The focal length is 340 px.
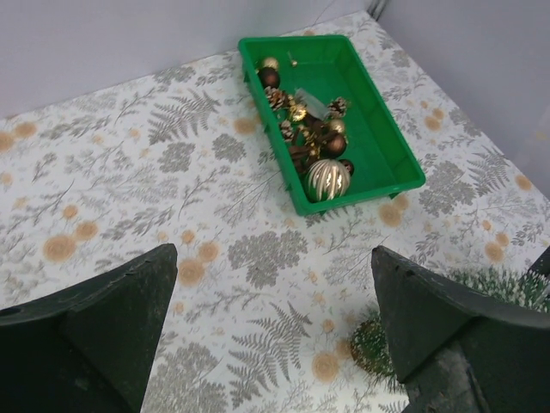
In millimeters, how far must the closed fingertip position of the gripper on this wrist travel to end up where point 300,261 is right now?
396

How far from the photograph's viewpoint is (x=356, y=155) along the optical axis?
0.654 meters

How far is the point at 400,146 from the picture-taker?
0.623 m

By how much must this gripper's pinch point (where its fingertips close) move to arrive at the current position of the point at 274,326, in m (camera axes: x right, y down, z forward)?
(0.000, 0.150, 0.337)

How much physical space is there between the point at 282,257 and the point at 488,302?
45.5cm

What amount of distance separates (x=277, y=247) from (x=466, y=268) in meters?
0.355

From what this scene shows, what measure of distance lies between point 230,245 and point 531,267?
58.3 centimetres

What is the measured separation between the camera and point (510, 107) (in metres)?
0.742

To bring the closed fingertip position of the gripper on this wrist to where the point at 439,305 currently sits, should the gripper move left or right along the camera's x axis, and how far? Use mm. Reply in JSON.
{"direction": "right", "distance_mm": 44}

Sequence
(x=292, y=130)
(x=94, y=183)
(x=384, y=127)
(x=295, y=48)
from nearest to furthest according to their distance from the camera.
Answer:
1. (x=94, y=183)
2. (x=292, y=130)
3. (x=384, y=127)
4. (x=295, y=48)

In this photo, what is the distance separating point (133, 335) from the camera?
104mm

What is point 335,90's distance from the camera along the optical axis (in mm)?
717

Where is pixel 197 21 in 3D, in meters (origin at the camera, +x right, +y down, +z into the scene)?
(-0.141, -0.338, 0.595)

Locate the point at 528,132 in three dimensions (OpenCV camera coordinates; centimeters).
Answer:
(56.1, -17.3, 73.8)

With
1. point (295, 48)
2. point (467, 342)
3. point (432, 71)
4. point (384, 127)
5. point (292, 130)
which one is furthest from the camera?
point (432, 71)

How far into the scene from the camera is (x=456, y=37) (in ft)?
2.507

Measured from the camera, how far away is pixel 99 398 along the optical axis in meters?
0.085

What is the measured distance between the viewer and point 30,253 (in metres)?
0.453

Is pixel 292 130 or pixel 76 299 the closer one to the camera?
pixel 76 299

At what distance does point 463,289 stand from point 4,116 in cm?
66.7

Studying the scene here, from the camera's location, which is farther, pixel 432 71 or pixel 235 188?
pixel 432 71

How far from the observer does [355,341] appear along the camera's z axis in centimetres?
44.0

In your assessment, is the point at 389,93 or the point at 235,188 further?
the point at 389,93

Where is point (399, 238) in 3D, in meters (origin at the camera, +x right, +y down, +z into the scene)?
(0.220, 0.052, 0.599)

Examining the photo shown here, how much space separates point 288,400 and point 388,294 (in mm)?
396

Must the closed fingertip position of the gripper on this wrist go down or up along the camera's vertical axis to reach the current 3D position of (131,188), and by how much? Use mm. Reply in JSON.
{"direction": "up", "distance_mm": 52}

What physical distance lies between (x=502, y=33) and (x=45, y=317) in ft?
2.960
